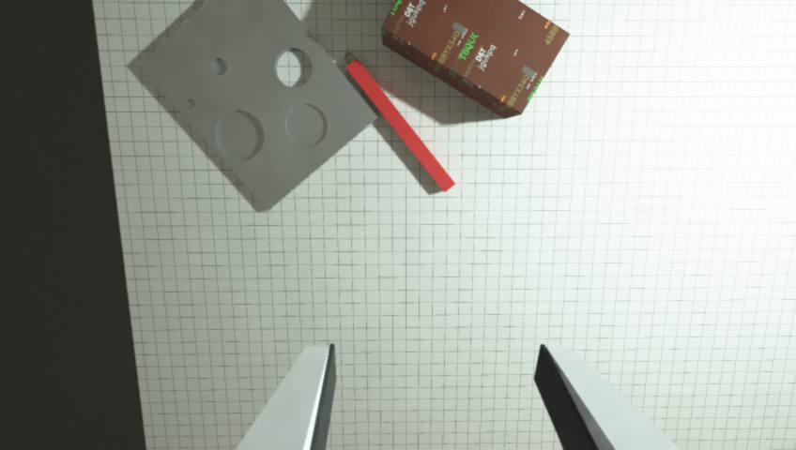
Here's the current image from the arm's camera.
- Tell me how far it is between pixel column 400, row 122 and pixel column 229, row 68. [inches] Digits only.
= 7
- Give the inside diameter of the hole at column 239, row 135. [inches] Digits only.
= 2
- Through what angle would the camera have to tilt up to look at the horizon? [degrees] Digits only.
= 80
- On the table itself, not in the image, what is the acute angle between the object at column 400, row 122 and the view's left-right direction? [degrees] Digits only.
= 51
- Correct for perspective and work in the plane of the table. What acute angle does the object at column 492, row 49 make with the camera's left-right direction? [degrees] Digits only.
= 30
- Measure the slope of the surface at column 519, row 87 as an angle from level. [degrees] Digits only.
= 0
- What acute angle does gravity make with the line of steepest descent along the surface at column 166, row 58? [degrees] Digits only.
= 90
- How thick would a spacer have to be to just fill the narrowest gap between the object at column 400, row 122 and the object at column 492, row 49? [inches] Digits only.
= 1
